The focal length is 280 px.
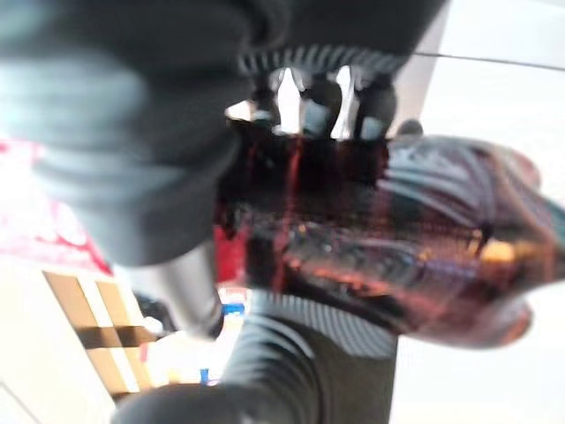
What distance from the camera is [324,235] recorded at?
0.323ft

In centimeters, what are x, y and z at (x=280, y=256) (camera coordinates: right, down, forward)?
(0.4, 1.2, 10.3)

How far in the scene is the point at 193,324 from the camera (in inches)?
3.84

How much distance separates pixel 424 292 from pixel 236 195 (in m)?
0.076

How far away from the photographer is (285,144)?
0.105 metres

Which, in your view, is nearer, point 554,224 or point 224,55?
point 224,55

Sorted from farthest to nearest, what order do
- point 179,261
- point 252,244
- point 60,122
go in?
1. point 252,244
2. point 179,261
3. point 60,122

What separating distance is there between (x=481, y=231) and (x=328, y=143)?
0.196ft

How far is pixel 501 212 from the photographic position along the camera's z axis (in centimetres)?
9.3

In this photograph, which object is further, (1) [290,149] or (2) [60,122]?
(1) [290,149]

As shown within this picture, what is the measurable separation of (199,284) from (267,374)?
0.056 m

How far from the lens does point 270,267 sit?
106mm

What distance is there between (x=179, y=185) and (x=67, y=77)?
2.6 cm

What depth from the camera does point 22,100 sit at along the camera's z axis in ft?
0.150

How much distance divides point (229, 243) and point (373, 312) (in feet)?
0.201

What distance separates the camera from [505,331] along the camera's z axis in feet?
0.341

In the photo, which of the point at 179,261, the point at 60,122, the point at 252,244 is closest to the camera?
the point at 60,122

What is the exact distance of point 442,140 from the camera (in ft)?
0.337

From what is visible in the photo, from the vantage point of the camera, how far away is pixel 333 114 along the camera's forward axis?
13.1 cm

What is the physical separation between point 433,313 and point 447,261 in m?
0.022

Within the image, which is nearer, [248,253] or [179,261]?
[179,261]

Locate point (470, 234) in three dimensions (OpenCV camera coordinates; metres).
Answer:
(0.067, 0.003, 0.093)

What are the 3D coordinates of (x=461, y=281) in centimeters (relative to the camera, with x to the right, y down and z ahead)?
(6.6, 1.9, 9.6)
